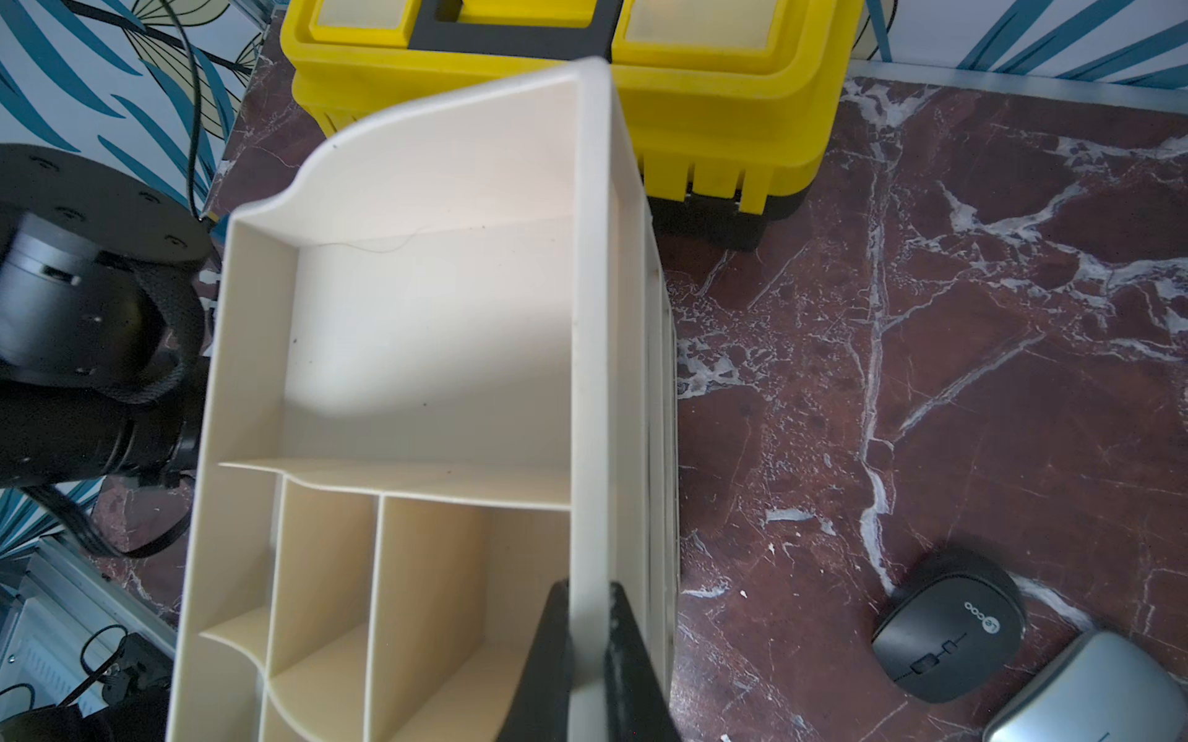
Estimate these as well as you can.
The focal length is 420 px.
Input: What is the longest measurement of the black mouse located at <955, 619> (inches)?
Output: About 3.9 inches.
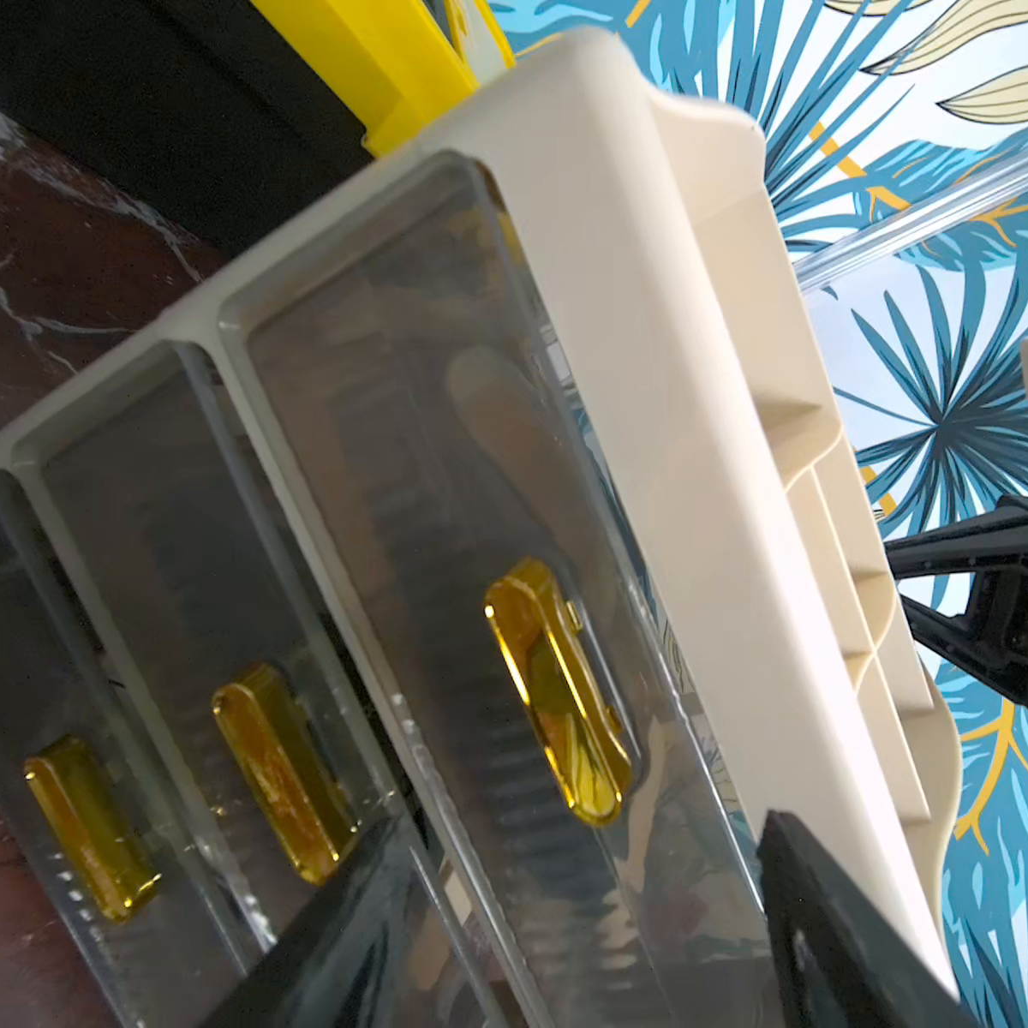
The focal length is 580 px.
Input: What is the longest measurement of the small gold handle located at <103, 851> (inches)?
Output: About 1.9 inches.
